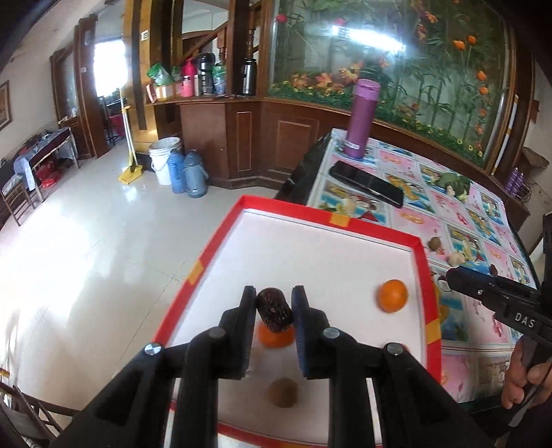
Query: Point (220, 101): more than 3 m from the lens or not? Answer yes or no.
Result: no
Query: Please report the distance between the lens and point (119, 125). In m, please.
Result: about 2.45 m
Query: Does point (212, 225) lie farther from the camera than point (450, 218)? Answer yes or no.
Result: yes
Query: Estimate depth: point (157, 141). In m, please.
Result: about 1.54 m
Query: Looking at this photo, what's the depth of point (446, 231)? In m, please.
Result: about 0.33 m
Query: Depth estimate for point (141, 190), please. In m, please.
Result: about 1.63 m
